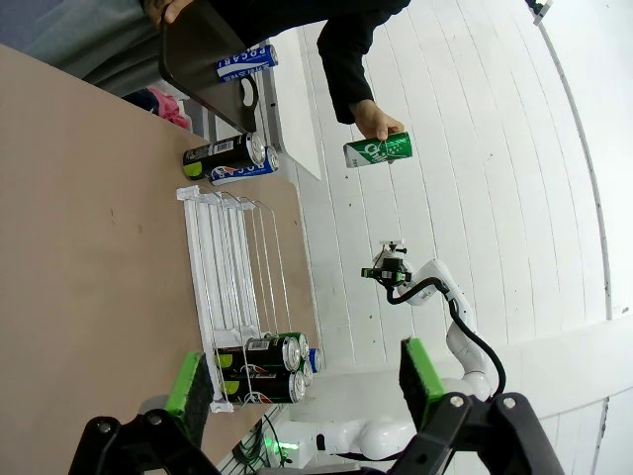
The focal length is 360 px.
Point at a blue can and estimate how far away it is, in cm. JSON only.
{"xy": [221, 175], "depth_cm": 61.3}
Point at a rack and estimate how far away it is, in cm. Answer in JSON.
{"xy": [231, 254], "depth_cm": 69.9}
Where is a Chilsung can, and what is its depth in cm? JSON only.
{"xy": [273, 388], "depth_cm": 53.4}
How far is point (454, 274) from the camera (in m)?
1.993
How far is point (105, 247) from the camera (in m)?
0.385
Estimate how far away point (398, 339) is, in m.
2.065
